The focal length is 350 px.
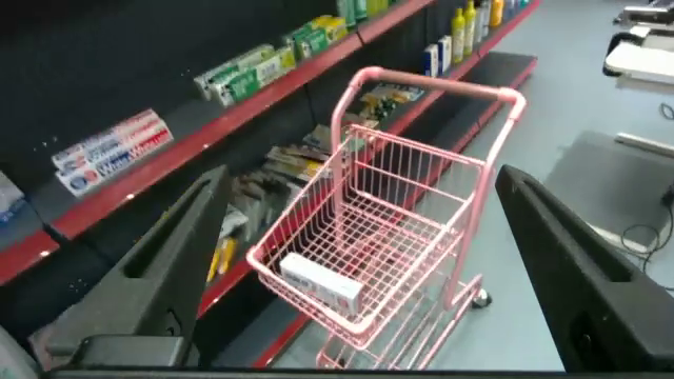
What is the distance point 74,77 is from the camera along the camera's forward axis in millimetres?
848

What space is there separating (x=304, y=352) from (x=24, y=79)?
1.170 metres

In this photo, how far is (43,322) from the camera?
39.47 inches

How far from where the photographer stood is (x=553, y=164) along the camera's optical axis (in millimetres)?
1790

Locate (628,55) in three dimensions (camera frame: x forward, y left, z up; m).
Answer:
(1.056, -0.921, 0.422)

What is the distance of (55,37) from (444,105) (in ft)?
6.082

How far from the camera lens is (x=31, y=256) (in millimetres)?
619

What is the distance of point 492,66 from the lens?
2.460 m

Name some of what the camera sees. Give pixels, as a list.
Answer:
- pink cart (442,86)

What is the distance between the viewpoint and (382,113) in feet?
4.644

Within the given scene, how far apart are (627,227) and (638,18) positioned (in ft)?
2.741

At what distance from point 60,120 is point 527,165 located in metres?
1.945

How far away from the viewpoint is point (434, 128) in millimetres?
1987

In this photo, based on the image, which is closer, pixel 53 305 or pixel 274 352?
pixel 53 305

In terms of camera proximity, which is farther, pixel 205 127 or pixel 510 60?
pixel 510 60

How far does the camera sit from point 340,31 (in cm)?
103.0

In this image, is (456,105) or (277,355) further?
(456,105)

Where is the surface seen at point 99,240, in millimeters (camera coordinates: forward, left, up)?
(1031, 680, -144)
